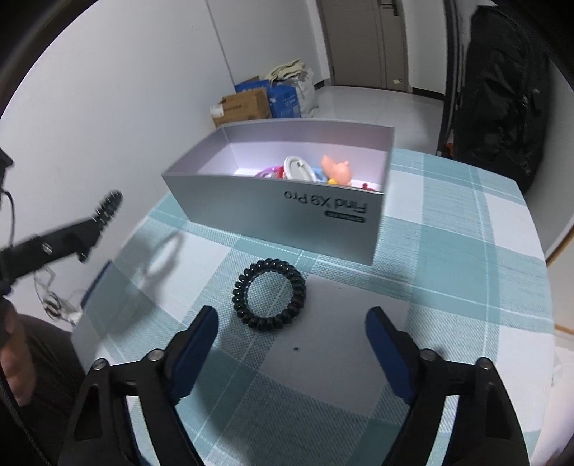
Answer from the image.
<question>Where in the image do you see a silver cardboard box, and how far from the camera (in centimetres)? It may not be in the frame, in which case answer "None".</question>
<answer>287,200, 12.8 centimetres</answer>
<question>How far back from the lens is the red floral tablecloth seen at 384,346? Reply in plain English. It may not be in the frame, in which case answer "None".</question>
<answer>None</answer>
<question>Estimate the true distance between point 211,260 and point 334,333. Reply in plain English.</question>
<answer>Close to 11.4 centimetres.</answer>
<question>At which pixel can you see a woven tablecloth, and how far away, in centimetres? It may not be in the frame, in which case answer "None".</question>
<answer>448,258, 13.4 centimetres</answer>
